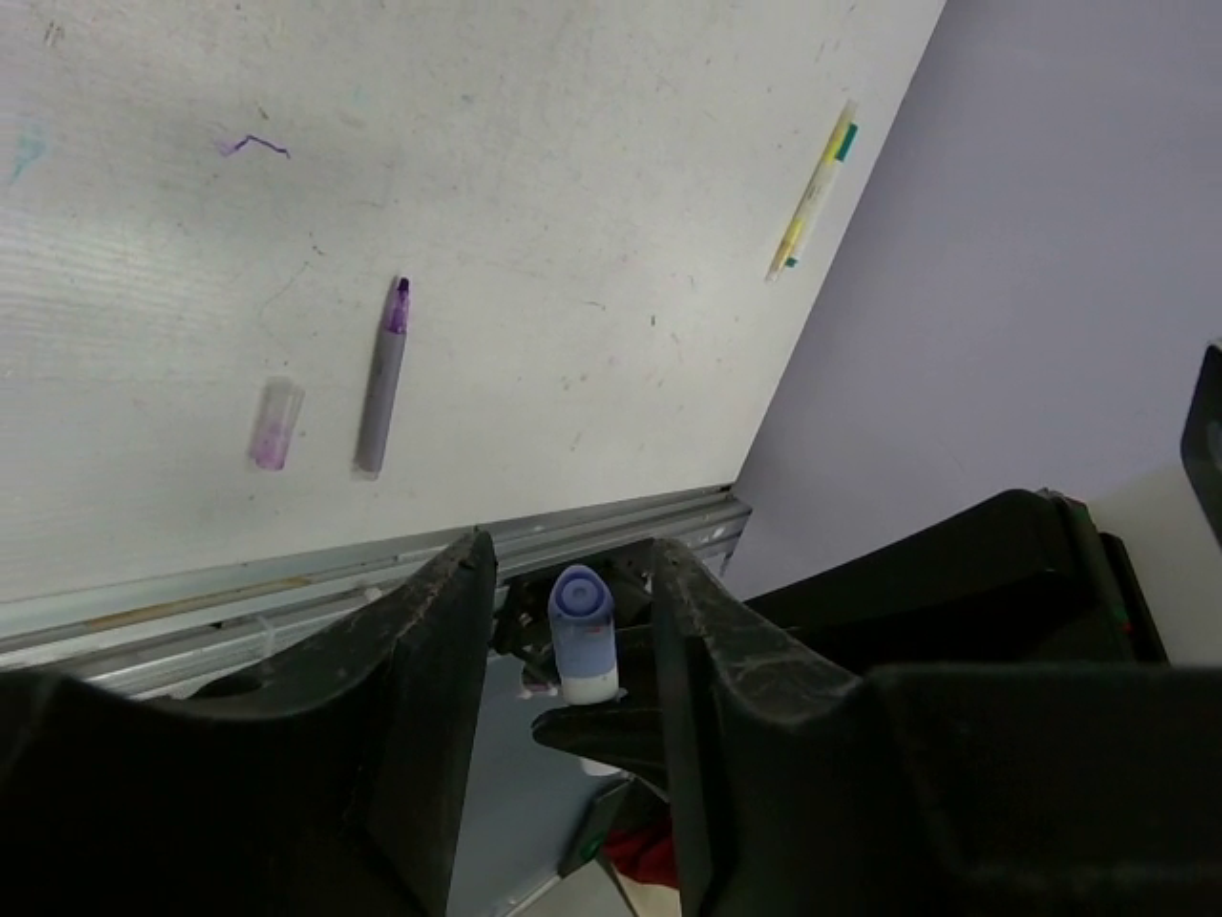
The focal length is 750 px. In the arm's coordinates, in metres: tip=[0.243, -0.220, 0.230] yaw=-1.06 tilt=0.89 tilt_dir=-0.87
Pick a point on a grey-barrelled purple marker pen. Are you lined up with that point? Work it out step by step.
Grey-barrelled purple marker pen: pixel (392, 339)
Where the gripper would land if lowered straight down: (98, 245)
Error right in the image ≈ 0.097 m
Error up in the image ≈ -0.081 m
Image right, in the arm's axes = (cos(yaw), sin(yaw)) = (cos(-1.06), sin(-1.06)) = (0.489, -0.872)
Image up, in the arm's axes = (-sin(yaw), cos(yaw)) = (0.872, 0.489)
Move = error right × image right + error up × image up = 0.097 × (0.489, -0.872) + (-0.081) × (0.872, 0.489) = (-0.023, -0.124) m
Target = tip + move = (0.243, -0.220) + (-0.023, -0.124) = (0.220, -0.344) m
Distance to move = √((-0.023)² + (-0.124)²) = 0.126 m
Lined up (within 0.02 m)? 0.126 ≥ 0.02, so no
